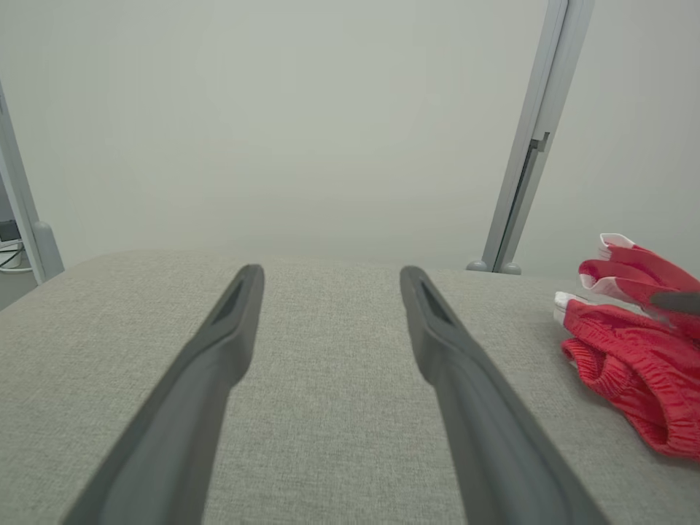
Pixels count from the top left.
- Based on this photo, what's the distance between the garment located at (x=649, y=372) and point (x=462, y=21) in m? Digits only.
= 0.558
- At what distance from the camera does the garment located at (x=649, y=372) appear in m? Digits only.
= 0.231
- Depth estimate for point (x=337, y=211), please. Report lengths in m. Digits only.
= 0.716
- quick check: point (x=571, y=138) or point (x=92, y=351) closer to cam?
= point (x=92, y=351)
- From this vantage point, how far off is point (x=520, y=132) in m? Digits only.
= 0.627
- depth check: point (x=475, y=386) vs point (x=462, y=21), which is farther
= point (x=462, y=21)
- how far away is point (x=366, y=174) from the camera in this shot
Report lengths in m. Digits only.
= 0.677
